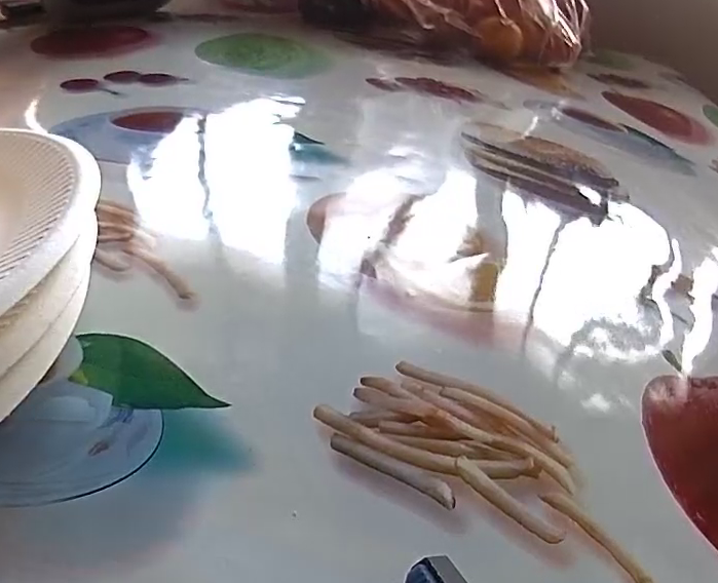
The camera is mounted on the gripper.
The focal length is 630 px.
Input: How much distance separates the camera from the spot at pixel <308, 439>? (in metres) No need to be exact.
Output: The spot at pixel <308, 439> sits about 0.15 metres away.
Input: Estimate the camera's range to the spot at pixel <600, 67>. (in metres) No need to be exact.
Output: 0.58 metres or so.
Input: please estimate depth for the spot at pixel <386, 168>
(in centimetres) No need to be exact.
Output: Close to 27 centimetres.
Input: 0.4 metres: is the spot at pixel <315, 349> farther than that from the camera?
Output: no
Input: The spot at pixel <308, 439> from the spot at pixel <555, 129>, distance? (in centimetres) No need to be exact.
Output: Around 30 centimetres, point to point.
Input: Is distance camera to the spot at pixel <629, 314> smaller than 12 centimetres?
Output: no
